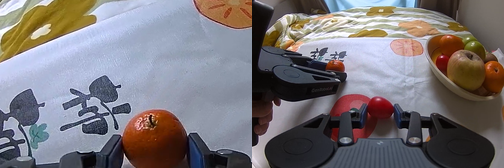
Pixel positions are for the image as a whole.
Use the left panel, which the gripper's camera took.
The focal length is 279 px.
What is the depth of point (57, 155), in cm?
17.5
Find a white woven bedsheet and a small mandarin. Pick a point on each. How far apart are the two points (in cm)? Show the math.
White woven bedsheet: pixel (198, 73), depth ≈ 21.1 cm
Small mandarin: pixel (153, 139), depth ≈ 13.6 cm
Offset in the image plane ≈ 4.8 cm
Depth offset = 21.1 − 13.6 = 7.5 cm
Straight-line distance = √(offset in the image plane² + depth offset²) = √(4.8² + 7.5²) = 8.9 cm
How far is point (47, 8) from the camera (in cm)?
61.9
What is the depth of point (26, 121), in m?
0.196
